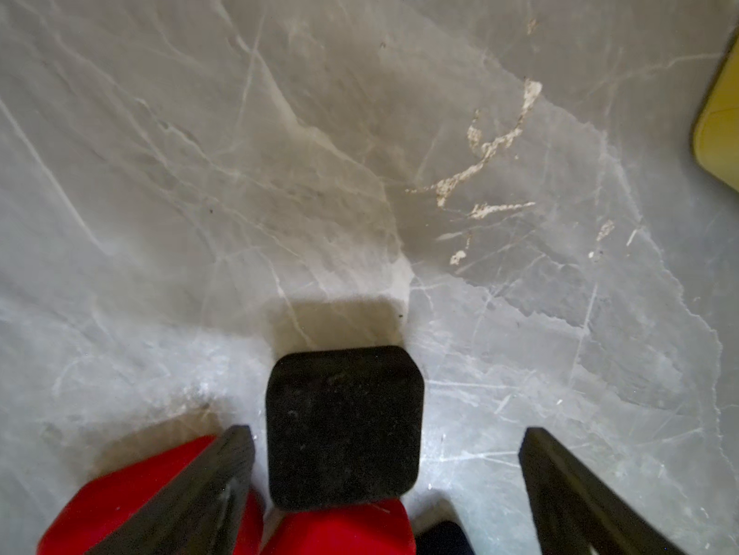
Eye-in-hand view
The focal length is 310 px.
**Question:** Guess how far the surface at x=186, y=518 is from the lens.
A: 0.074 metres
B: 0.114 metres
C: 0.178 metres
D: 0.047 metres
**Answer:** A

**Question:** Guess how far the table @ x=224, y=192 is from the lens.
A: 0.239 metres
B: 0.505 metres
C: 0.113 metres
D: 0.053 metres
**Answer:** C

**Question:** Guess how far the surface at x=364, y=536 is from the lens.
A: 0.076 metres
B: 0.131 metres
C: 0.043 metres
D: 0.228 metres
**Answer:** B

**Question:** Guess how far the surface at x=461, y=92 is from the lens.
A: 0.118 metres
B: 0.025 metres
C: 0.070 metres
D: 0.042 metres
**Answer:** A

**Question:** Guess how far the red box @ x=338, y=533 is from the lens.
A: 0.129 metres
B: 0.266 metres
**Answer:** A

